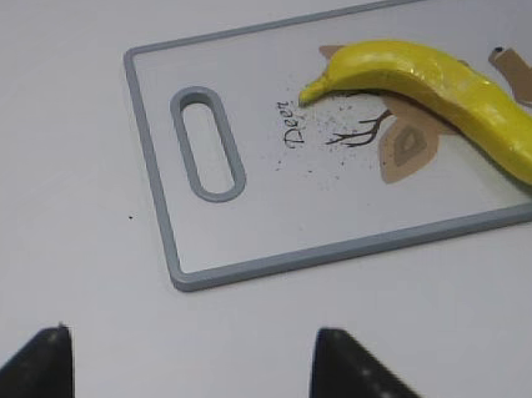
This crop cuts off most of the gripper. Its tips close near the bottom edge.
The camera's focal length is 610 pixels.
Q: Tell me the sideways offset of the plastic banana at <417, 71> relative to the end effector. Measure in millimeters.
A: To be in line with the plastic banana at <417, 71>, the fingertips should slide 157 millimeters to the right.
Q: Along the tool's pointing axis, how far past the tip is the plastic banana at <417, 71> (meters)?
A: Measured along the approach axis, the fingertips are short of the plastic banana at <417, 71> by 0.325 meters.
